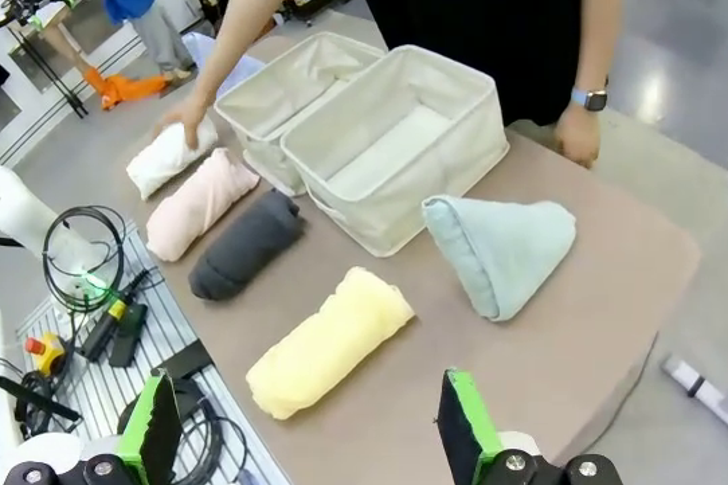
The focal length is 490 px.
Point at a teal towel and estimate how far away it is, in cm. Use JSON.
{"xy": [503, 249], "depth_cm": 50.2}
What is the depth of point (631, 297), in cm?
51.2
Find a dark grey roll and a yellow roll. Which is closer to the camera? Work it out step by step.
Dark grey roll: at (269, 226), depth ≈ 75.1 cm
Yellow roll: at (308, 363), depth ≈ 57.5 cm
Compare the depths: 57.5 < 75.1
Closer: yellow roll
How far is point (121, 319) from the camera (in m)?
1.04
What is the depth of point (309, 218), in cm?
81.0
